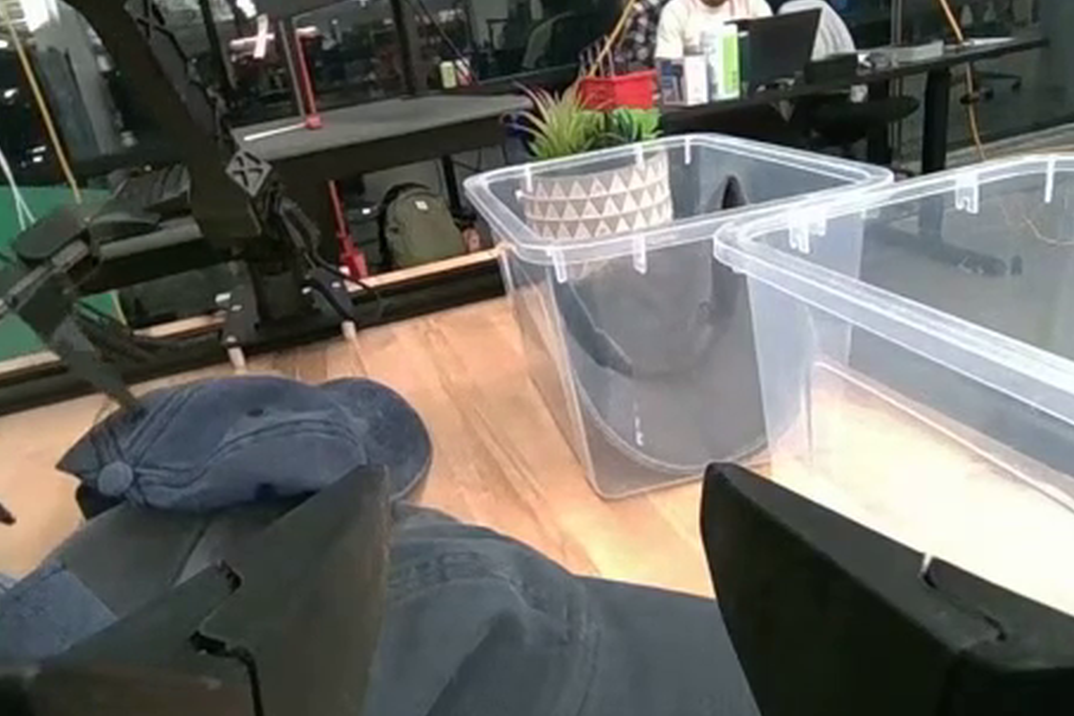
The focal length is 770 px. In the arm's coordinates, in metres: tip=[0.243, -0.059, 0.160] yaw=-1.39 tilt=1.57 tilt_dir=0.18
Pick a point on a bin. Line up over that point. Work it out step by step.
Bin: pixel (638, 302)
Going straight down, the gripper lands: below the picture
Error right in the picture ≈ 0.055 m
Error up in the picture ≈ 0.267 m
Picture right, in the arm's axes = (cos(yaw), sin(yaw)) = (cos(-1.39), sin(-1.39)) = (0.180, -0.984)
Picture up, in the arm's axes = (-sin(yaw), cos(yaw)) = (0.984, 0.180)
Move = error right × picture right + error up × picture up = 0.055 × (0.180, -0.984) + 0.267 × (0.984, 0.180) = (0.273, -0.006) m
Target = tip + move = (0.243, -0.059) + (0.273, -0.006) = (0.516, -0.065) m
Length of the move = √(0.273² + (-0.006)²) = 0.273 m
Already lined up (within 0.02 m)? 0.273 ≥ 0.02, so no
